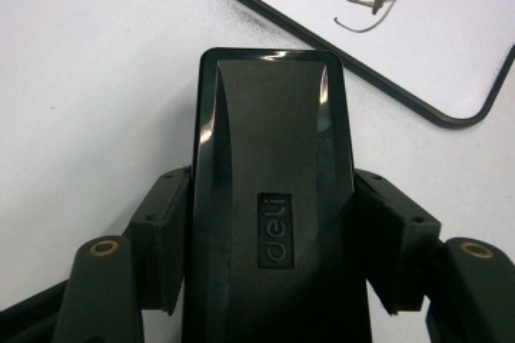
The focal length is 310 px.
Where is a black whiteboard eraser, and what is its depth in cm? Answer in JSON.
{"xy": [271, 193], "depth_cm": 8.0}
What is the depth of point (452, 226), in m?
0.132
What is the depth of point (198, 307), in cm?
7.2
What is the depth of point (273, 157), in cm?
8.3
